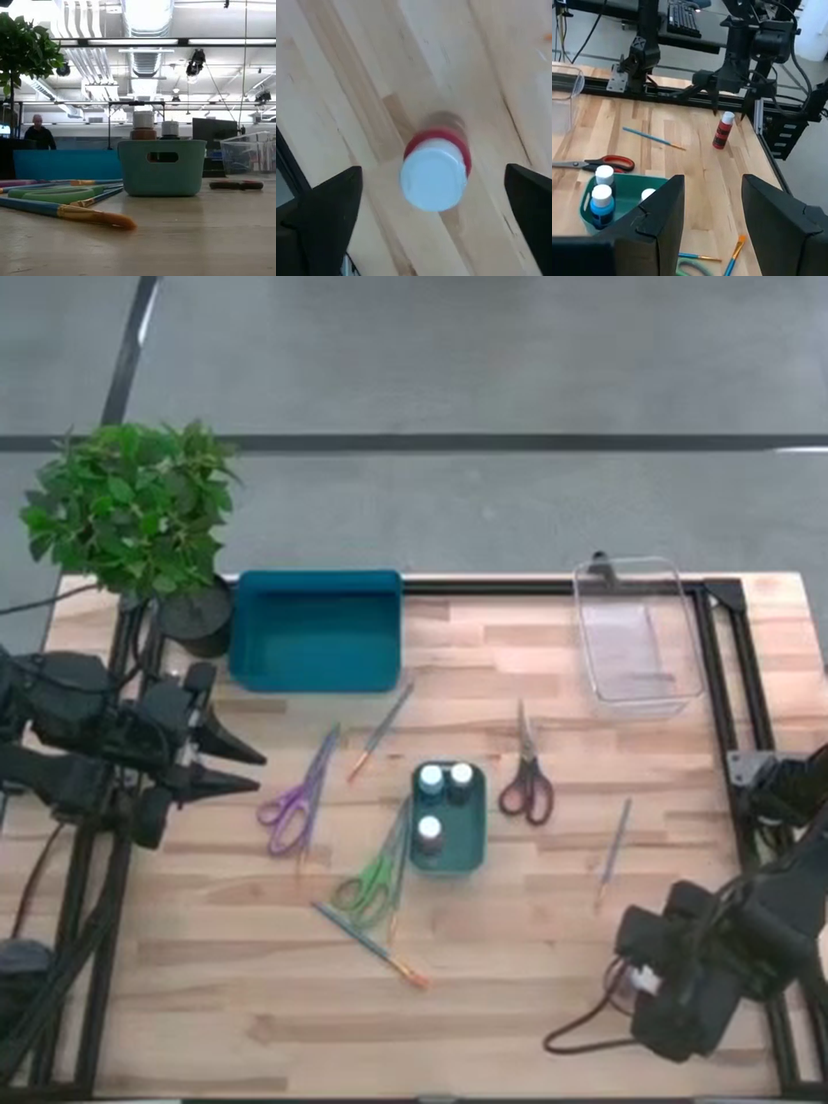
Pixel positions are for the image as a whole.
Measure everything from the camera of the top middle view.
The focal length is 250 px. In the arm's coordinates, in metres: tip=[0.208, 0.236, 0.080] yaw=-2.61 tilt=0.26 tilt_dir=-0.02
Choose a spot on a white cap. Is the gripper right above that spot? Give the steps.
White cap: at (435, 170)
Going straight down, the gripper lands at: (439, 177)
Offset right in the picture ≈ 0.000 m
Offset up in the picture ≈ 0.007 m
Picture right, in the arm's axes = (cos(yaw), sin(yaw)) = (cos(-2.61), sin(-2.61)) = (-0.862, -0.507)
Picture up, in the arm's axes = (-sin(yaw), cos(yaw)) = (0.507, -0.862)
Move = offset right · picture right + offset up · picture up = 0.000 · (-0.862, -0.507) + 0.007 · (0.507, -0.862) = (0.004, -0.006) m
New position = tip + move = (0.208, 0.236) + (0.004, -0.006) = (0.212, 0.230) m
Distance to move = √(0.004² + (-0.006)²) = 0.007 m
Lined up (within 0.02 m)? 0.007 < 0.02, so yes
